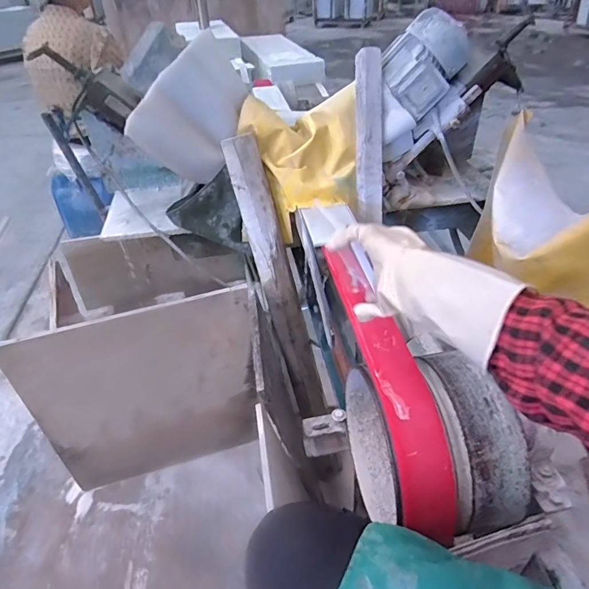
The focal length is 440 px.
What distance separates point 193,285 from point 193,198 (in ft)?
2.787

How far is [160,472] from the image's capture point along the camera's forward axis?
131.8 centimetres

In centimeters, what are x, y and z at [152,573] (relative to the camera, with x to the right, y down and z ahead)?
(-35.7, 70.4, 109.8)

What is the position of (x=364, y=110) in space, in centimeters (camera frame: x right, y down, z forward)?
(15.8, -41.6, 98.4)

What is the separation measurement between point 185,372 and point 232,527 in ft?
1.453

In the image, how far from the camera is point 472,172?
1268 millimetres

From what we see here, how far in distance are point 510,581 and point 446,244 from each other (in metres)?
1.653

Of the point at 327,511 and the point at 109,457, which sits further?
the point at 109,457

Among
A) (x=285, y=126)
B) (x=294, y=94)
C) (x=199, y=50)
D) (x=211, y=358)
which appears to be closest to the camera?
(x=199, y=50)

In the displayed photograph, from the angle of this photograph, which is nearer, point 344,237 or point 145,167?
point 344,237

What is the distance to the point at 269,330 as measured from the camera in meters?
1.063

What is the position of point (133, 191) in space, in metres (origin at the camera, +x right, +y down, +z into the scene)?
(-0.449, -0.287, 1.218)

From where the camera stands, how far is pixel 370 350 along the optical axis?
2.037 feet

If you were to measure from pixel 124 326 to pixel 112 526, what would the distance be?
604 millimetres

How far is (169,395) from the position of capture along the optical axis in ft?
3.812

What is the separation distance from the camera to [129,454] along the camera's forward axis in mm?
1230

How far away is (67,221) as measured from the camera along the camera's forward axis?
200.3 cm

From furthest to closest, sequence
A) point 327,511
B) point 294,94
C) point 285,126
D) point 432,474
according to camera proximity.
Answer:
point 294,94
point 285,126
point 432,474
point 327,511

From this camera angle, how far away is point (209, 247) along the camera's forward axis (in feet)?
4.029

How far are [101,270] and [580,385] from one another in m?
1.688

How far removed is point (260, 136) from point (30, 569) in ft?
3.993

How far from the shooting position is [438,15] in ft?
3.031

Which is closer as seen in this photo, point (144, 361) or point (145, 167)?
point (144, 361)
